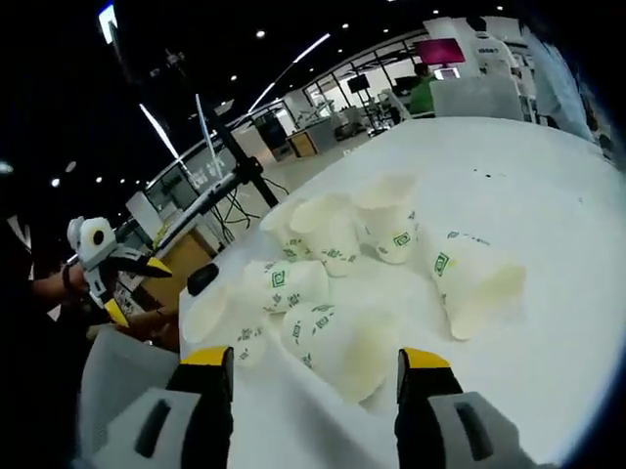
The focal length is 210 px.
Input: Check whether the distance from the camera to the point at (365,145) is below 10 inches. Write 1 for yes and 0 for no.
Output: 0
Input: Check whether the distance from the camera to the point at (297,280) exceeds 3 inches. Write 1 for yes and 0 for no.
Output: 1
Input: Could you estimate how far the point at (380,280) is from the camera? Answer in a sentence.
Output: Seen from the camera, the point at (380,280) lies at a depth of 8.9 inches.
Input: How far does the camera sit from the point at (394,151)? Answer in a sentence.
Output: The point at (394,151) lies at roughly 20.8 inches from the camera.
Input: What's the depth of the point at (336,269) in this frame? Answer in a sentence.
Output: The image puts the point at (336,269) at a depth of 9.5 inches.
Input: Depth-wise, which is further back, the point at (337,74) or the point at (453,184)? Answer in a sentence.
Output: In terms of distance to the camera, between the point at (337,74) and the point at (453,184) the larger belongs to the point at (337,74).
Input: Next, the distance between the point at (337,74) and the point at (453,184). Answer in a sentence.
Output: The point at (337,74) and the point at (453,184) are 218.6 inches apart.
